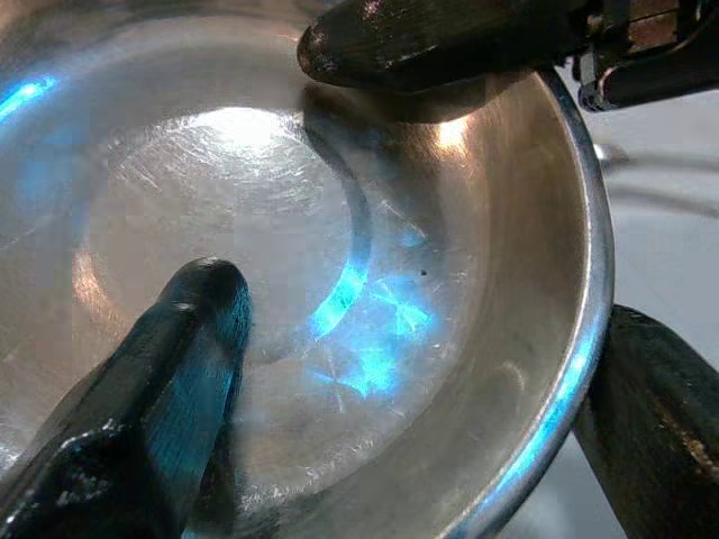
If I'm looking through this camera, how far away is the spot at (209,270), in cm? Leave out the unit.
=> 9.4
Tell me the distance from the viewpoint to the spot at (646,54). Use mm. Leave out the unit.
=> 95
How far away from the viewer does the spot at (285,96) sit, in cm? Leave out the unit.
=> 13.4
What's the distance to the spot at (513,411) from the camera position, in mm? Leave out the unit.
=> 78
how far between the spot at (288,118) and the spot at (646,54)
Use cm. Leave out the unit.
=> 8.9
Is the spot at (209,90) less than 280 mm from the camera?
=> yes
